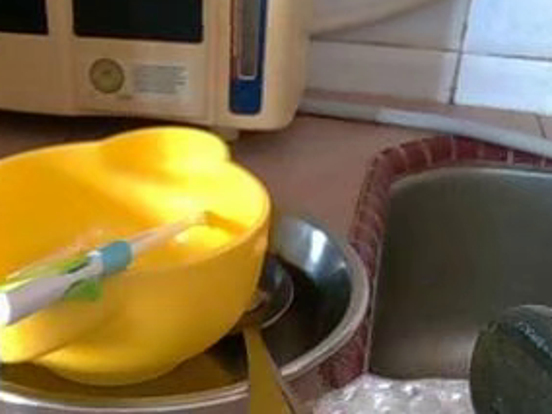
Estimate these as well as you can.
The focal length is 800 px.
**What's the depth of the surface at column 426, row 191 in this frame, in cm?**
About 48.9 cm.

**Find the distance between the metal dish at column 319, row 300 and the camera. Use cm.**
About 28.7 cm.

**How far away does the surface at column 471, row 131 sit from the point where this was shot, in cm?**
About 50.7 cm.

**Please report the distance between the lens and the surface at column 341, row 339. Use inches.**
About 9.4 in.

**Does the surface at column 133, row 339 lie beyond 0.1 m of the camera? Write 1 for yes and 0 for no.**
1

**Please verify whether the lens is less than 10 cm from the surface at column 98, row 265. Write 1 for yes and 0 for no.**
0

